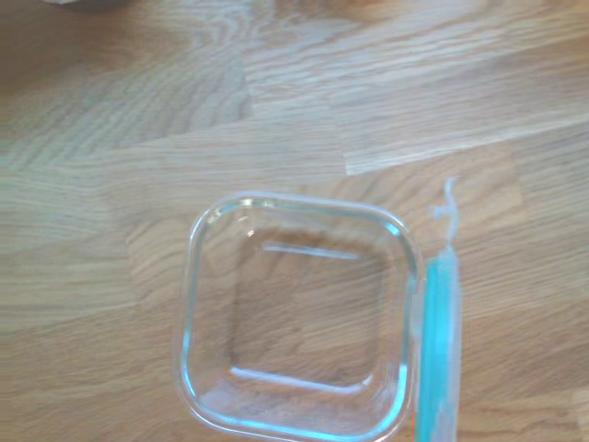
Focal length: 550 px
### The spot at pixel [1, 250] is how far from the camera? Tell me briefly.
Close to 366 millimeters.

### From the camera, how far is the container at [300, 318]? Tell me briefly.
That's 345 millimeters.

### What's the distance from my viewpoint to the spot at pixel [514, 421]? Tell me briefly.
About 330 millimeters.

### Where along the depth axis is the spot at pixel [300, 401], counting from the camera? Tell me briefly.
That's 341 millimeters.

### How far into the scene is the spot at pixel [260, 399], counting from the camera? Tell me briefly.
343 millimeters from the camera.

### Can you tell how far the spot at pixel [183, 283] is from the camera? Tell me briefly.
About 354 millimeters from the camera.

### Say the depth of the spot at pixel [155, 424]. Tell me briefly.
Estimated at 350 millimeters.

